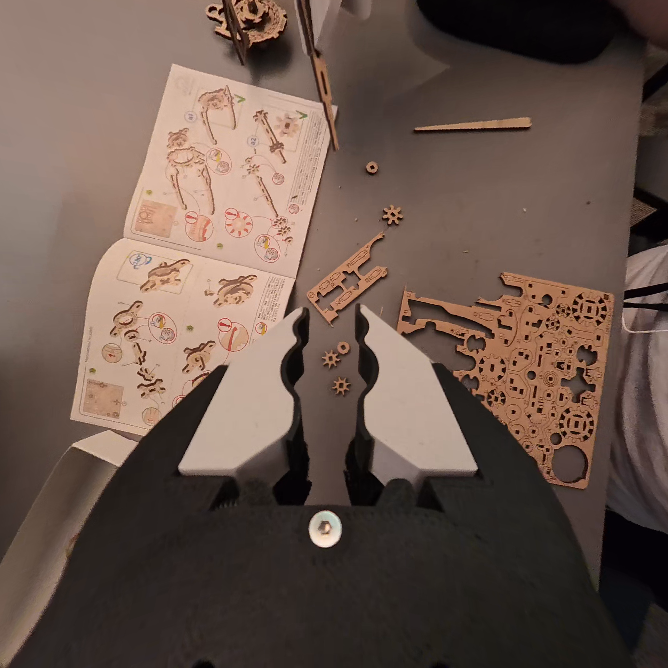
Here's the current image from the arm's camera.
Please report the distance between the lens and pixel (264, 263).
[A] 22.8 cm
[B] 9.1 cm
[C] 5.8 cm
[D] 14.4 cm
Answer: A
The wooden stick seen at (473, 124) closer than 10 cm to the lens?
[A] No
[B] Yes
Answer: A
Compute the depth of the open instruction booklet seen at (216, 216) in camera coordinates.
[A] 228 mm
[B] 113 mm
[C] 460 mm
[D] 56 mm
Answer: A
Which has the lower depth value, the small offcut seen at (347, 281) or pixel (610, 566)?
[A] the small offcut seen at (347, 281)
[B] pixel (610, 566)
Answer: A
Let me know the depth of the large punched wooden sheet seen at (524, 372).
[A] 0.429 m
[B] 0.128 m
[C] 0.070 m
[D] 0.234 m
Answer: D
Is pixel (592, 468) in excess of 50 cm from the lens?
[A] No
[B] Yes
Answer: A
